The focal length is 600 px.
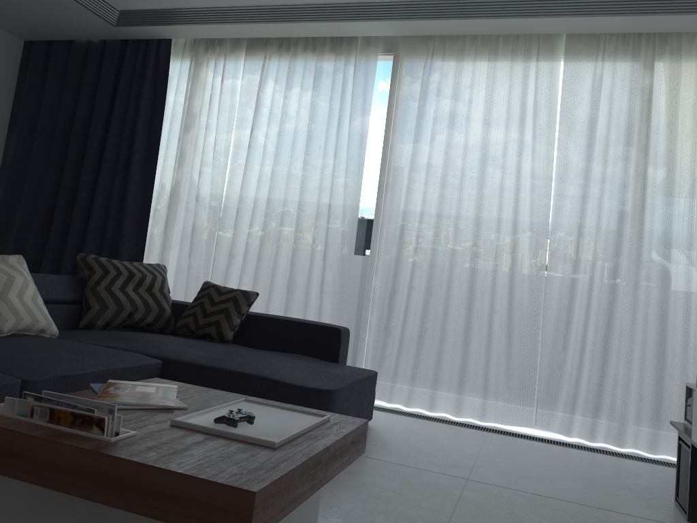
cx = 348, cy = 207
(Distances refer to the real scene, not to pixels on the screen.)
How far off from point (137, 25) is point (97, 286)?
2221 millimetres

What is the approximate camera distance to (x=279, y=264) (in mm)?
4420

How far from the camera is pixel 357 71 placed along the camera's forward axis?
14.7ft

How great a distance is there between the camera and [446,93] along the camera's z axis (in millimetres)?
4228

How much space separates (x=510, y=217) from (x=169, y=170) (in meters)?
2.70

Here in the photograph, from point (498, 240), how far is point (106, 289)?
2.45m

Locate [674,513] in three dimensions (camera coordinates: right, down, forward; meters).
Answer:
(1.34, 1.25, 2.46)

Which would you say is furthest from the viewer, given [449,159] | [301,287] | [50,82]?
[50,82]

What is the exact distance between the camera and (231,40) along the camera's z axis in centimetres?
485

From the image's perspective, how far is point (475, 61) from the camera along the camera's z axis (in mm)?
4145

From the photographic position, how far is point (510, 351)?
376 cm

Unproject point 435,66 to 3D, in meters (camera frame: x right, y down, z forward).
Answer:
(0.62, -1.00, 4.27)

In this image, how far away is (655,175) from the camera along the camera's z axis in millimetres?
3738

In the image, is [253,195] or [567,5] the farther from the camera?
[253,195]

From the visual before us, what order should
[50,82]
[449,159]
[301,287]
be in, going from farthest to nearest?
[50,82]
[301,287]
[449,159]

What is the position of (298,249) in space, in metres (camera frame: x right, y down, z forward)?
(-0.36, 0.30, 4.37)

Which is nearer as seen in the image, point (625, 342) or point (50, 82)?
point (625, 342)

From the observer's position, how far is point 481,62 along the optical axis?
418 centimetres

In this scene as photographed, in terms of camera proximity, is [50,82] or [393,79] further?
[50,82]

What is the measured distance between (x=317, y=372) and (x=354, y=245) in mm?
1382

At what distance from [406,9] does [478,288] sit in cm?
186

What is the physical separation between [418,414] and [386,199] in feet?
4.69

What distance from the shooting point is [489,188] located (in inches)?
158
